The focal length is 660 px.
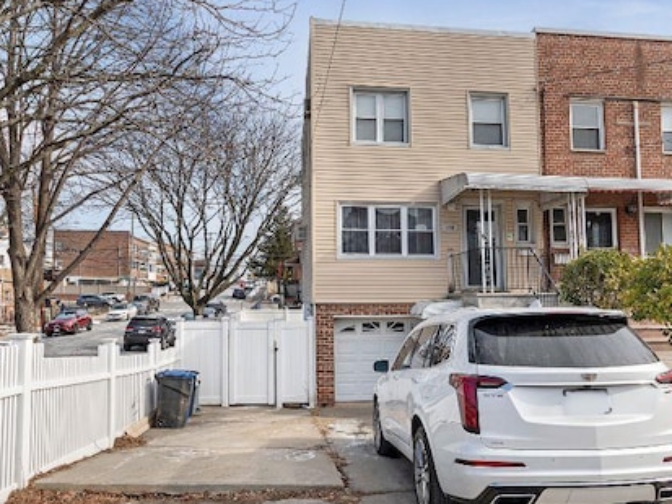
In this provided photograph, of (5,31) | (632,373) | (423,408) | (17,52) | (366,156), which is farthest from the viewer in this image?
(366,156)

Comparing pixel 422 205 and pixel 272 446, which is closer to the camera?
pixel 272 446

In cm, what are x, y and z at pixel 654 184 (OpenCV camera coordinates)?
(710, -150, 1437)

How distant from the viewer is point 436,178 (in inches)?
611

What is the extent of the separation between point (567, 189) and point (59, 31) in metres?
10.3

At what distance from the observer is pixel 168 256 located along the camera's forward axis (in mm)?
24488

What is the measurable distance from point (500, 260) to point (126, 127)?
9.87 metres

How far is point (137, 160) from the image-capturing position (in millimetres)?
10859

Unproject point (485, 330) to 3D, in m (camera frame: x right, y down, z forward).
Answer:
(1.09, 0.57, 4.75)

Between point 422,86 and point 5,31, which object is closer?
point 5,31

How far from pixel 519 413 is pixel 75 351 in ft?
96.9

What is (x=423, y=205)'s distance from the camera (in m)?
15.5

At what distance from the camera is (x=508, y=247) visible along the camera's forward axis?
14819 mm

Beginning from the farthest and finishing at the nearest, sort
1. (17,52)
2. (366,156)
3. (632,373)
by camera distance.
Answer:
(366,156) > (17,52) > (632,373)

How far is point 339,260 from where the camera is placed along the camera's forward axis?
1506 cm

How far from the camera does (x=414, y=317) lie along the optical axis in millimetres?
14932

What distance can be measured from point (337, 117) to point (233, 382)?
640cm

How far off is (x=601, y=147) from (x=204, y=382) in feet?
35.6

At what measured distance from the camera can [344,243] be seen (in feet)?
49.9

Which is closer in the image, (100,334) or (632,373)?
(632,373)

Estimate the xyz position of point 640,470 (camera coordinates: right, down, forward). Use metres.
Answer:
(1.99, 1.43, 4.22)

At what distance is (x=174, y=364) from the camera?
13.3 meters

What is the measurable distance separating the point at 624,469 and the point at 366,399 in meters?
10.9
